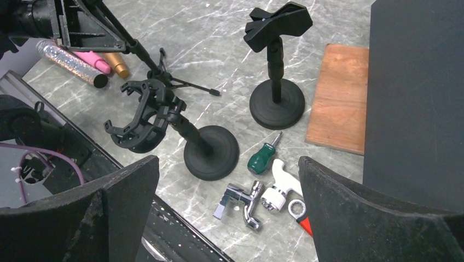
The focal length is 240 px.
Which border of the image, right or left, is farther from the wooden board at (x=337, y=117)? Left
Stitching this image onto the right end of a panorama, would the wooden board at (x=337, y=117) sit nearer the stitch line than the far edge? No
